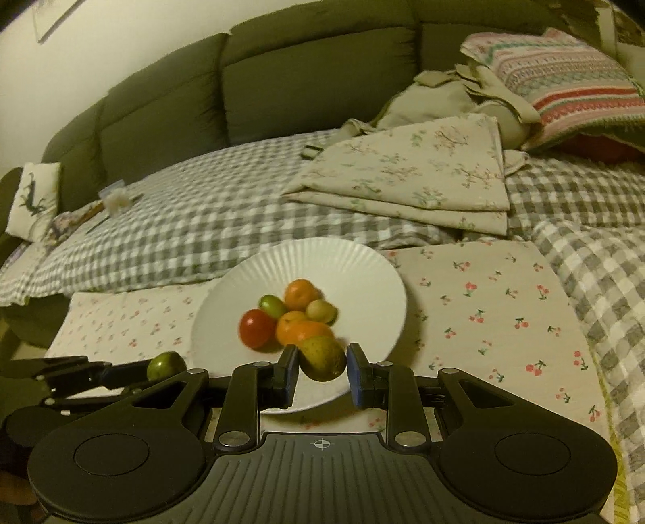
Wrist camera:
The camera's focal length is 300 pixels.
I want to know how far the surface at [351, 229] is from the camera.
14.3 in
How far would I have to move to get from the surface at [556, 184] to the surface at [103, 163] in a straight line?
53.9 in
Any idea how far the surface at [336, 365] is from the surface at [351, 229]?
10.0 in
Please tell me the depth of the surface at [530, 79] as seen from the camera.
12.7 in
Which lies at the greater depth: the surface at [103, 163] or the surface at [556, 184]?
the surface at [103, 163]
What's the camera depth reading for the surface at [401, 362]?
10.0 in
